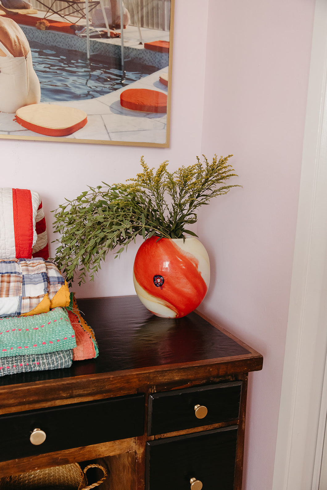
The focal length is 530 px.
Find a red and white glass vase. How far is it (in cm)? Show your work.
Position in the image: (171, 275)
Endpoints: (168, 317), (175, 238)
Apparent span = sqrt((175 - 168)^2 + (317 - 238)^2) = 79 px
Real span: about 26.7 cm
Distance = focal length * real span / apparent span = 530 * 26.7 / 79 = 179.1 cm
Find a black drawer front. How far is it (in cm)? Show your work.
Position in the image: (186, 402)
Endpoints: (148, 417), (239, 397)
Apparent span = sqrt((239 - 148)^2 + (417 - 397)^2) = 93 px
Real span: about 26.9 cm
Distance = focal length * real span / apparent span = 530 * 26.9 / 93 = 153.3 cm
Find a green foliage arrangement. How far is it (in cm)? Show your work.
Position in the image: (134, 212)
Endpoints: (57, 249), (232, 168)
Apparent span = sqrt((232 - 57)^2 + (249 - 168)^2) = 193 px
Real span: about 64.0 cm
Distance = focal length * real span / apparent span = 530 * 64.0 / 193 = 175.8 cm
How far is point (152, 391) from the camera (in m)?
1.475
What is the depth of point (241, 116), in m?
1.882
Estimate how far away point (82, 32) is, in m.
1.917
